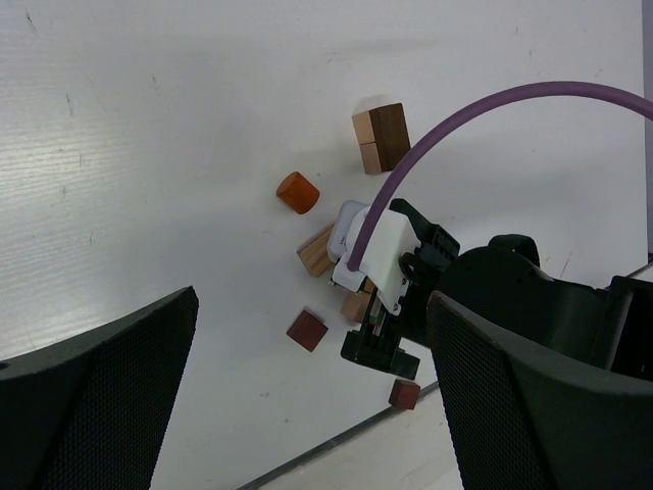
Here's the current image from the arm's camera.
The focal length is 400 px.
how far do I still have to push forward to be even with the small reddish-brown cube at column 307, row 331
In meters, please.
Roughly 0.107 meters.
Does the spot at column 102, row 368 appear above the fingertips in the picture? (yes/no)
No.
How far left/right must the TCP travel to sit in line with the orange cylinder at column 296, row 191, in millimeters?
Best guess: 22 millimeters left.
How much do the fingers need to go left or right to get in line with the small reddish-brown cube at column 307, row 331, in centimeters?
Looks like 1.3 centimeters left.
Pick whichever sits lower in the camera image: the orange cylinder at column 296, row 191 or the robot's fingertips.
The robot's fingertips are lower in the camera image.
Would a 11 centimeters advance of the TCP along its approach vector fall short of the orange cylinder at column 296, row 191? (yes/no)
Yes
